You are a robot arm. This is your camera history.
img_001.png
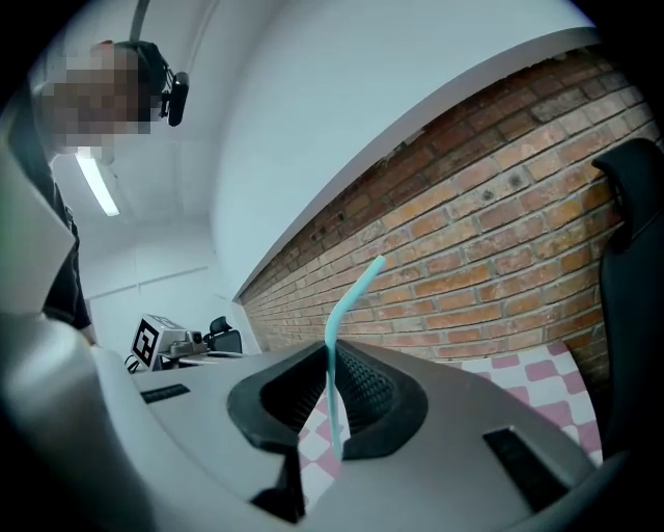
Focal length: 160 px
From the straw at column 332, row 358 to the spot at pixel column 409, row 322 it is 49 cm.
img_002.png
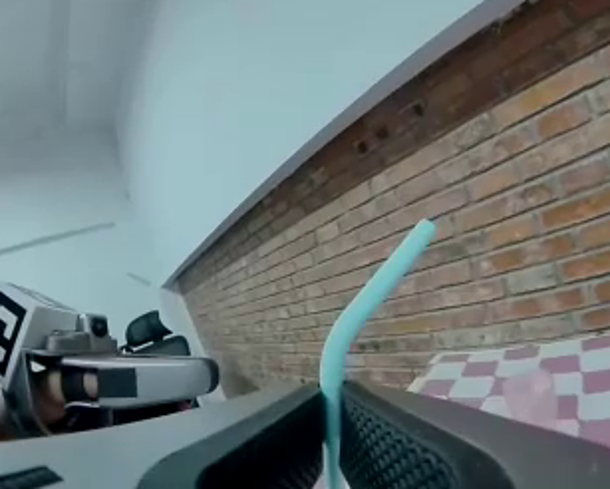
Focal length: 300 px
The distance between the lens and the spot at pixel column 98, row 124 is 265 cm.
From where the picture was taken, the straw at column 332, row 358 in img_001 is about 10 cm away.
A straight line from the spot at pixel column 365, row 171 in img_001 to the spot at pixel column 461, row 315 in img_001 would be 54 cm long.
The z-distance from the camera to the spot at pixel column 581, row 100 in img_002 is 39 cm.
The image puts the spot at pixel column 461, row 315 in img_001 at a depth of 37 cm.
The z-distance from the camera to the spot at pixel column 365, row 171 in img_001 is 48 cm.
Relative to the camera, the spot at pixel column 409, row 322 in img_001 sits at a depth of 49 cm.
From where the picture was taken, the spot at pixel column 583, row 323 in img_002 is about 47 cm away.
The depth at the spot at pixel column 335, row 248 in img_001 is 66 cm.
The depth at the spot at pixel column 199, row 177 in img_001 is 168 cm.
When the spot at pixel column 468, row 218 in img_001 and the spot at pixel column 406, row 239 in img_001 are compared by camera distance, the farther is the spot at pixel column 406, row 239 in img_001.
